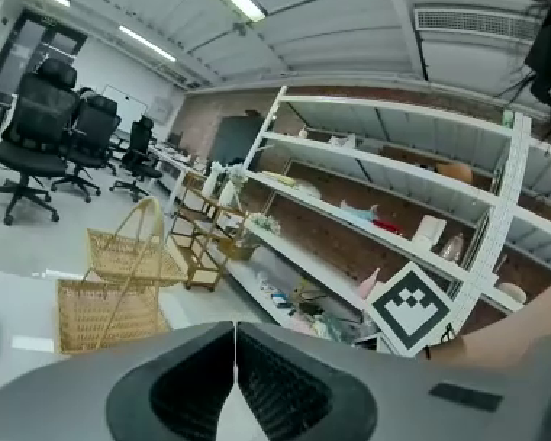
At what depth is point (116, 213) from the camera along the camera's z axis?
1.95 m

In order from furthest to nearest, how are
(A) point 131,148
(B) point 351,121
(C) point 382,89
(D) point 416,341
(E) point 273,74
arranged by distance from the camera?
(E) point 273,74 > (A) point 131,148 > (C) point 382,89 > (B) point 351,121 > (D) point 416,341

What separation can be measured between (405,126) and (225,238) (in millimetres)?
1637

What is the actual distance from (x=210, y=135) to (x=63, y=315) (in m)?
4.08

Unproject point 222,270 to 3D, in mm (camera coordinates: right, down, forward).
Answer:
(-408, 400, 1668)

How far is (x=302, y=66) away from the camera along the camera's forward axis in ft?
9.59

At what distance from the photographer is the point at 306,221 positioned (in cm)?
229.3

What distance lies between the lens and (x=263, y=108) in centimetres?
318.7

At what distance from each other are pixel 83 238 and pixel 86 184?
1.11 m

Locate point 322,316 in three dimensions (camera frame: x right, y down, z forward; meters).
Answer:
(0.374, 0.732, 1.623)

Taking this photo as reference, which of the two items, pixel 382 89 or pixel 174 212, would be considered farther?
pixel 174 212

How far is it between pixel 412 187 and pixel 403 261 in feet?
1.92

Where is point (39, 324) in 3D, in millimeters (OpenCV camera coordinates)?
(-471, 226, 269)

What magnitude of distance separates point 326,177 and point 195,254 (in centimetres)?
153.6

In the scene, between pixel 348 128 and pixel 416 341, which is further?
pixel 348 128

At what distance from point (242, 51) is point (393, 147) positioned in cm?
281.5

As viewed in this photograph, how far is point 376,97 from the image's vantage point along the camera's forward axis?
2.16m

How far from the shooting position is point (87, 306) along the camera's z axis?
1.248 ft

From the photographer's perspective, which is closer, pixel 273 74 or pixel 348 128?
pixel 348 128

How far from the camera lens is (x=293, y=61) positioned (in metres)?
2.90

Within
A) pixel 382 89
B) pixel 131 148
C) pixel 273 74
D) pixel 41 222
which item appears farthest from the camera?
pixel 273 74

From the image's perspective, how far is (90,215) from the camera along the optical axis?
157.3cm

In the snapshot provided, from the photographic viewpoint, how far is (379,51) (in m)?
2.04
